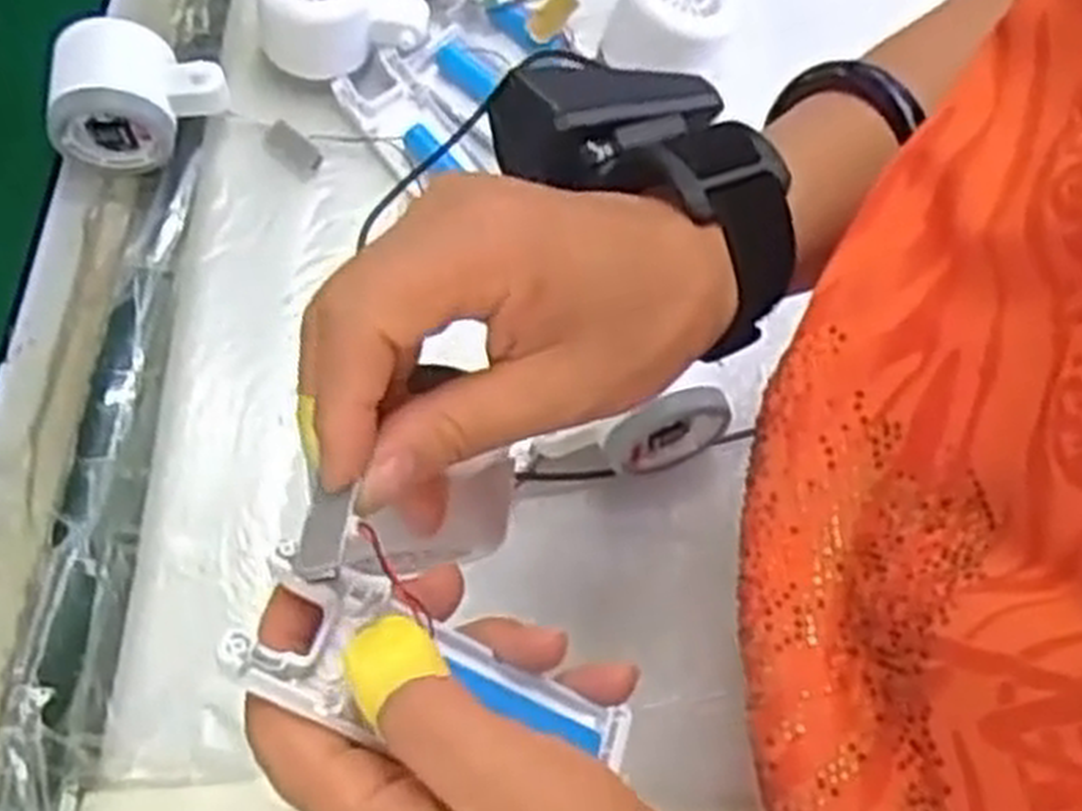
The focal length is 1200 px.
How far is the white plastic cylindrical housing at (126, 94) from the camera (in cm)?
59.1
